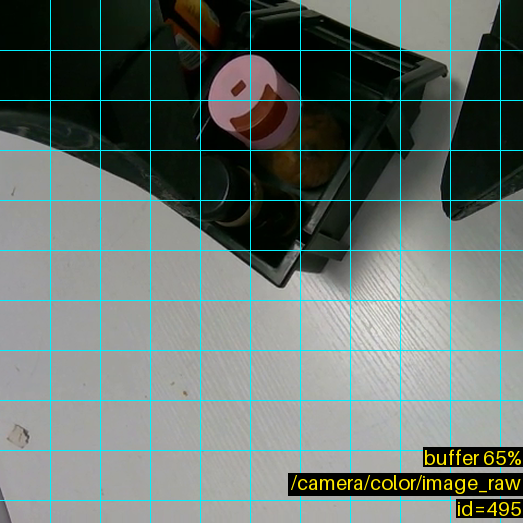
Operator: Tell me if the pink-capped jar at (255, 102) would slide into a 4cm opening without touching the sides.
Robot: No.
